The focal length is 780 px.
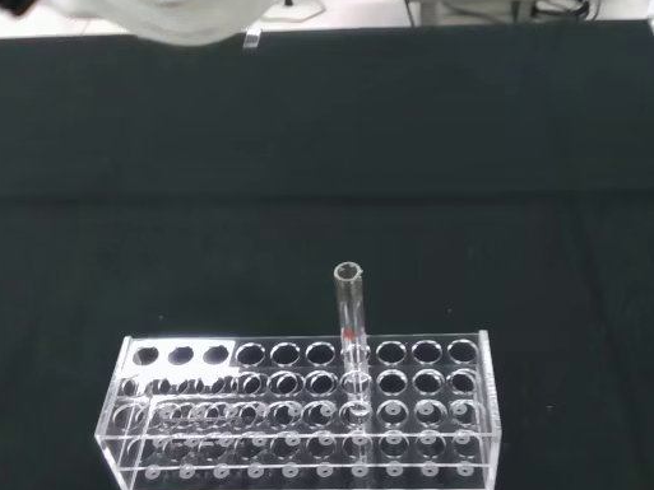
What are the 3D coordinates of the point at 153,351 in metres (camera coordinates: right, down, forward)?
(-0.125, 0.077, 0.563)

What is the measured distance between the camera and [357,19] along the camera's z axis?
2.579 m

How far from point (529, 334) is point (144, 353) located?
29.6cm

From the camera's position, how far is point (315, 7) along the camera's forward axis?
265.4 cm

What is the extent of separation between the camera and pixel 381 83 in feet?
2.954

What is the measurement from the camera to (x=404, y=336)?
53.2 centimetres

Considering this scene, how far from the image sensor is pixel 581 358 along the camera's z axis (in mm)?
595

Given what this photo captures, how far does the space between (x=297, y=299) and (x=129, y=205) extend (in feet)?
0.704

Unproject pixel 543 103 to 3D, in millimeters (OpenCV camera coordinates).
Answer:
(237, -155, 852)

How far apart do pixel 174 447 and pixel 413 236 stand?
0.287 metres

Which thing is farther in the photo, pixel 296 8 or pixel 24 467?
pixel 296 8

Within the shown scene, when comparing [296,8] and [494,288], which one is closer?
[494,288]

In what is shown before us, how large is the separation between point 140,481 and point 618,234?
17.81 inches

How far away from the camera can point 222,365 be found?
0.551 metres

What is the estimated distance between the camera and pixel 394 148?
0.808 meters

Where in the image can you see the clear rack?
[305,416]

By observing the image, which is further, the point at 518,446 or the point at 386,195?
the point at 386,195

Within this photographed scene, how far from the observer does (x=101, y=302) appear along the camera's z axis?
669 mm
